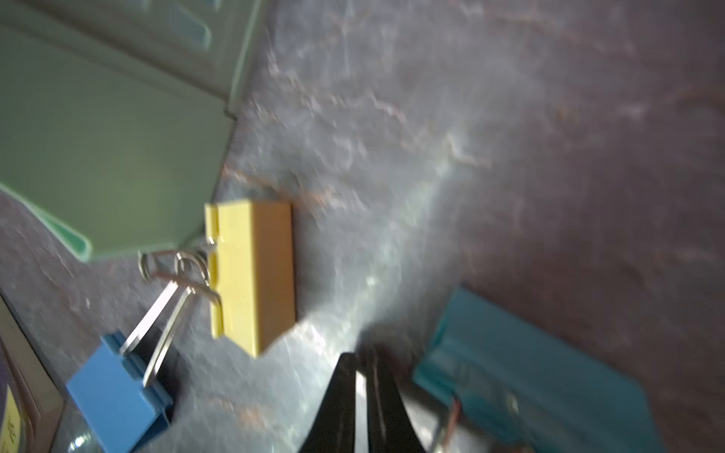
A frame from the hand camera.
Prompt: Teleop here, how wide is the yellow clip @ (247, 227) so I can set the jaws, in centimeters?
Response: Looks like 3.2 centimeters.

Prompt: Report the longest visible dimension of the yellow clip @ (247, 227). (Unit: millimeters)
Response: About 52 millimeters.

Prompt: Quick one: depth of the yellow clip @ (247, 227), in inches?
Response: 3.5 inches or so.

